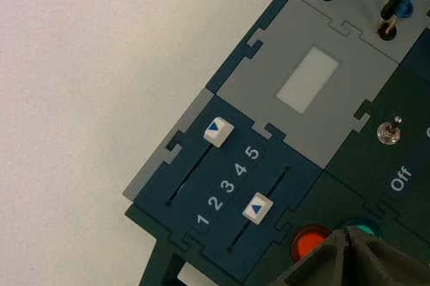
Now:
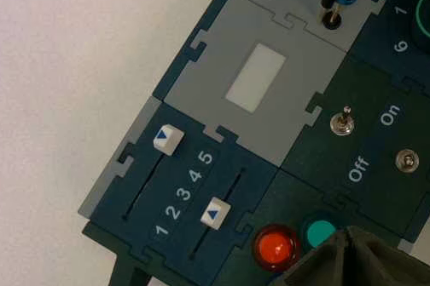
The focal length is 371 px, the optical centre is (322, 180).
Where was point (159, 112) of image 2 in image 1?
[211, 104]
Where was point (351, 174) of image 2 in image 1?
[394, 183]
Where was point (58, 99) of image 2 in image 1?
[105, 82]
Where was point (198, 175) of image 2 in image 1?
[243, 169]
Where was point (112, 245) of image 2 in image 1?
[152, 229]
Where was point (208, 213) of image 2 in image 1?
[252, 207]
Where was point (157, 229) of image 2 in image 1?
[198, 218]
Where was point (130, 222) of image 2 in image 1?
[172, 209]
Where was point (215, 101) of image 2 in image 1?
[266, 99]
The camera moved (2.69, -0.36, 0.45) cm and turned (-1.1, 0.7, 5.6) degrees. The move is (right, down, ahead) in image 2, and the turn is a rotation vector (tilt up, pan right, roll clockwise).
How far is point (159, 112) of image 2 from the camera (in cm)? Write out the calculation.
In image 1: (211, 104)
Lens distortion: small
With the camera's turn undone = (211, 104) rotated by (1.1, -0.7, -5.6) degrees = (198, 108)
Disparity in x = 198 - 159 = 39 px
Pixels from centre = 198 - 322 = -124 px
Depth = (focal length * move right - pixels from centre * move ahead) / disparity = (371 * 2.69 - (-124) * 0.45) / 39 = (997.99 - (-55.8)) / 39 = 1053.79 / 39 = 27.0 cm
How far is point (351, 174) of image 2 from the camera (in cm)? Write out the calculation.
In image 1: (394, 183)
Lens distortion: small
With the camera's turn undone = (394, 183) rotated by (1.1, -0.7, -5.6) degrees = (389, 169)
Disparity in x = 389 - 351 = 38 px
Pixels from centre = 389 - 322 = 67 px
Depth = (focal length * move right - pixels from centre * move ahead) / disparity = (371 * 2.69 - 67 * 0.45) / 38 = (997.99 - 30.15) / 38 = 967.84 / 38 = 25.5 cm
